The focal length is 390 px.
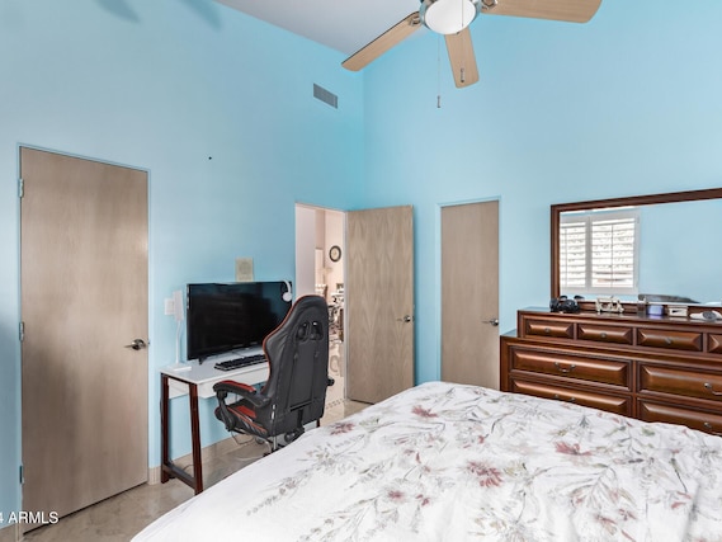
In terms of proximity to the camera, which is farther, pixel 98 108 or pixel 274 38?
pixel 274 38

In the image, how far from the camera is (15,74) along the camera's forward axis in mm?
2127

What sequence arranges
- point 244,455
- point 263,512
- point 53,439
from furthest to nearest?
point 244,455 → point 53,439 → point 263,512

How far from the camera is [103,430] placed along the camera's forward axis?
2478mm

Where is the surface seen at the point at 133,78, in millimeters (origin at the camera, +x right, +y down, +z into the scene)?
(-1462, -1245, 2573)

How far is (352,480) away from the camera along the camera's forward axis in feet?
3.70

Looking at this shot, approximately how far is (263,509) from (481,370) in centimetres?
292

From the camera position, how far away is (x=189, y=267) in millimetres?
2868

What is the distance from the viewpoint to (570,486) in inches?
41.7

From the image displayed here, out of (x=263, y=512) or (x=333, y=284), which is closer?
(x=263, y=512)

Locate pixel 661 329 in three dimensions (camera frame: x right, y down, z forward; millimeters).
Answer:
(1879, 365, 2370)

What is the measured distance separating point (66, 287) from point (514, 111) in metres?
3.51

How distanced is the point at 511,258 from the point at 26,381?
3.40 m

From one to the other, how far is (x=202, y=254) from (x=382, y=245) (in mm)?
1770

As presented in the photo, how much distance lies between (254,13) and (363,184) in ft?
6.08

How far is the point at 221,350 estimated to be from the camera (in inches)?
115

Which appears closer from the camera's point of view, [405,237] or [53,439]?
[53,439]

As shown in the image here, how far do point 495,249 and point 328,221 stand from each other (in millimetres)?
6183

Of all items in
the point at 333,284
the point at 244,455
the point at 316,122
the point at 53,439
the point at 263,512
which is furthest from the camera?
the point at 333,284

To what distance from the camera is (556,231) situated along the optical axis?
307 cm

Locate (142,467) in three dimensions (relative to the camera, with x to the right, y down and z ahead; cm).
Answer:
(-146, 132, 267)

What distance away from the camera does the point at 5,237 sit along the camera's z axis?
2102 millimetres

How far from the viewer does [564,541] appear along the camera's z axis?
33.7 inches
